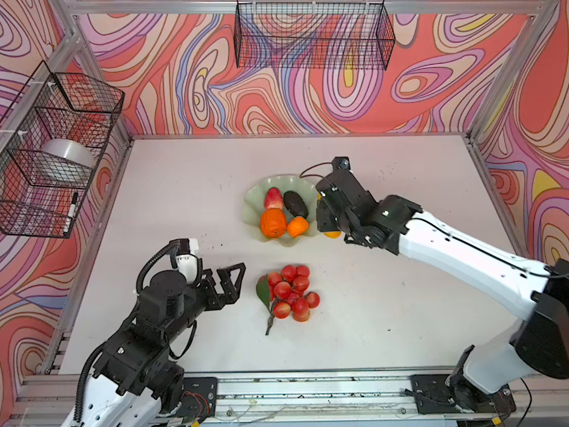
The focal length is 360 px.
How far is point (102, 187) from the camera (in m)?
1.12
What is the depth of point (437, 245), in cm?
50.9
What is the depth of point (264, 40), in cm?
102.7
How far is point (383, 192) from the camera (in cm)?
110.4
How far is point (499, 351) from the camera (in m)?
0.55
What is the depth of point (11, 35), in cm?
76.0
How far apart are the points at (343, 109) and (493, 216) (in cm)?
54.6
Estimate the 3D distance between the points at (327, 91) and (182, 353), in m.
0.83
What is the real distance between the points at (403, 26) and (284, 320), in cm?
82.2
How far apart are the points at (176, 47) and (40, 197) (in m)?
0.53
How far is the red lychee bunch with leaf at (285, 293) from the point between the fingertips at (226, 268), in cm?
15.3
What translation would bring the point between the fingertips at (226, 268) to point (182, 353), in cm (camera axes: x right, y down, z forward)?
-5.6, 11.3, -13.0
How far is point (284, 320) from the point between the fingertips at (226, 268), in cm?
18.6
